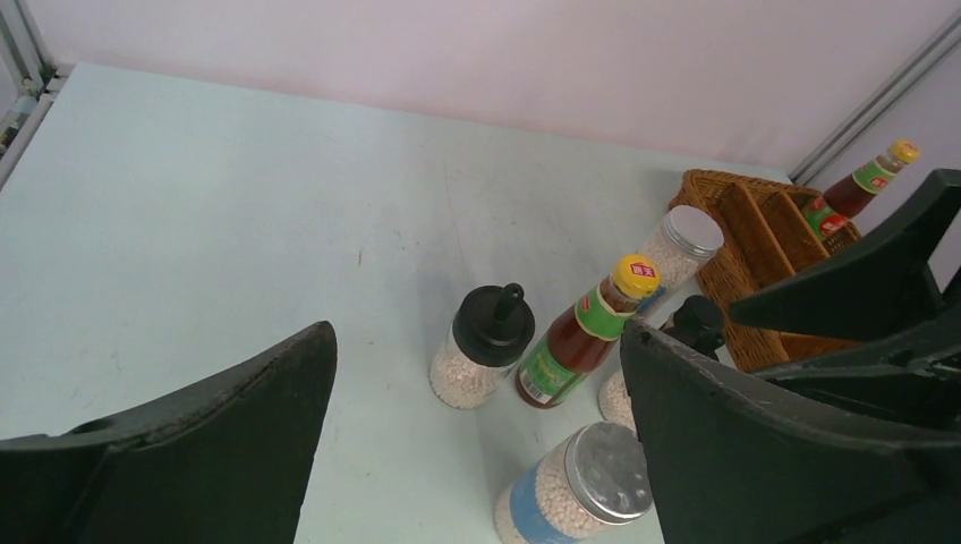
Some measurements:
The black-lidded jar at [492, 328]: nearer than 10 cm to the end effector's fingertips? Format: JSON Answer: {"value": false}
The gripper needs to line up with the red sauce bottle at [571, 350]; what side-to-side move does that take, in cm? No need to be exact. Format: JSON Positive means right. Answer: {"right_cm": 7}
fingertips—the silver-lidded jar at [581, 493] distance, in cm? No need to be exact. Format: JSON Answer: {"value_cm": 18}
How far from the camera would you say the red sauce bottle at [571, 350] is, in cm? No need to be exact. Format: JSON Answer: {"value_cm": 39}
